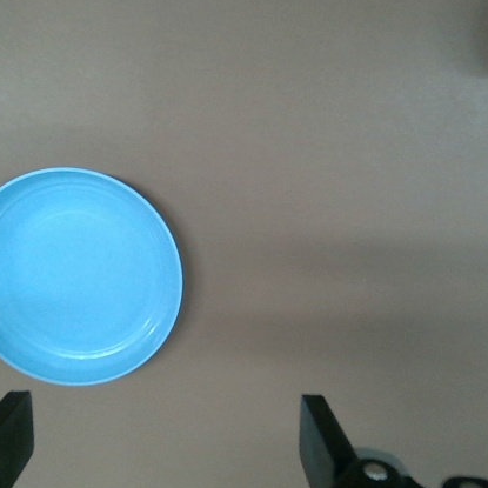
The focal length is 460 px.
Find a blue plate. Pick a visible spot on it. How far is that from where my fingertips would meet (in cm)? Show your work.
Where the fingertips would meet: at (170, 405), depth ≈ 16.4 cm
Blue plate: at (71, 269), depth ≈ 41.9 cm
Forward = object depth - fingertip depth = 41.9 - 16.4 = 25.5 cm
Right of the fingertips ≈ -10.8 cm
Down from the fingertips ≈ -3.2 cm
Straight-line distance = √(forward² + right² + down²) = √(25.5² + (-10.8)² + (-3.2)²) = 27.9 cm
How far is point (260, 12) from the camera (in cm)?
38.0
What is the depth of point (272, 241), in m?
0.416
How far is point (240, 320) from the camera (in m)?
0.430
